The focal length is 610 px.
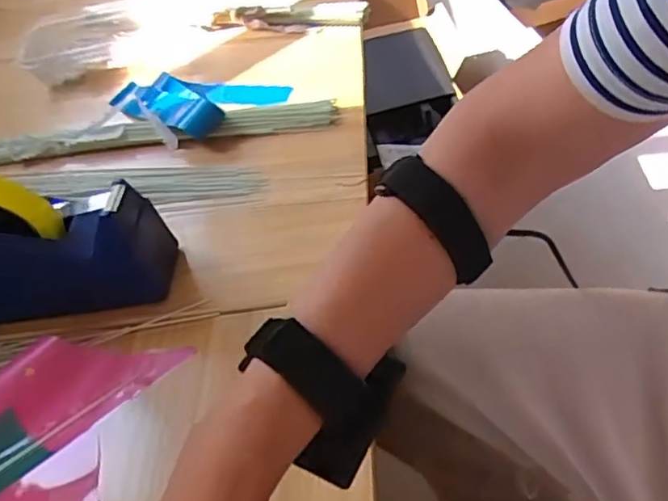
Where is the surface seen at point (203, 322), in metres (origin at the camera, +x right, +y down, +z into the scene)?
(-0.106, 0.059, 0.546)

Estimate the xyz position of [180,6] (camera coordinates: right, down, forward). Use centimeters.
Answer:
(-27.7, -45.3, 117.0)

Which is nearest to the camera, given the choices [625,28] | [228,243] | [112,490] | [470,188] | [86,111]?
[625,28]

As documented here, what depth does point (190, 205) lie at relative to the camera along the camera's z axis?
2.099ft

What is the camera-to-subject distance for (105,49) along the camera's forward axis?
802mm

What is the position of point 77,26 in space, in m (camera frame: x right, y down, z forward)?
(-0.339, -0.305, 0.880)

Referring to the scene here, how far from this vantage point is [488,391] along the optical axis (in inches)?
17.75

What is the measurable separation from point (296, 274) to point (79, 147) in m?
0.331

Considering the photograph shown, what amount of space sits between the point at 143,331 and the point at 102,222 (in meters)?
0.099

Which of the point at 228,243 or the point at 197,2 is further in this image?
the point at 197,2

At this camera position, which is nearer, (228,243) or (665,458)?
(665,458)

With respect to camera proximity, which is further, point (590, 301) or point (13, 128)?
point (13, 128)

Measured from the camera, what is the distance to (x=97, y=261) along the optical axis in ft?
1.765

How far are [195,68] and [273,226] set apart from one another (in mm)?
320

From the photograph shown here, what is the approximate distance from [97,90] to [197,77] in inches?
5.01

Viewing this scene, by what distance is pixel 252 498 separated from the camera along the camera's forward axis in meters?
0.265

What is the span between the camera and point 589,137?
0.282 meters

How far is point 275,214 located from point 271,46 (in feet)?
1.083

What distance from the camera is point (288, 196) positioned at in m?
0.624

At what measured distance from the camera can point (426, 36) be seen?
1524 millimetres

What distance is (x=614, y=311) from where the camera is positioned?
1.463 ft

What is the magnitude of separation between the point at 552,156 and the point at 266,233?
335mm

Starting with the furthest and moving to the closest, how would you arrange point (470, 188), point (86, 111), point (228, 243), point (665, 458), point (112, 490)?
point (86, 111) → point (228, 243) → point (112, 490) → point (665, 458) → point (470, 188)
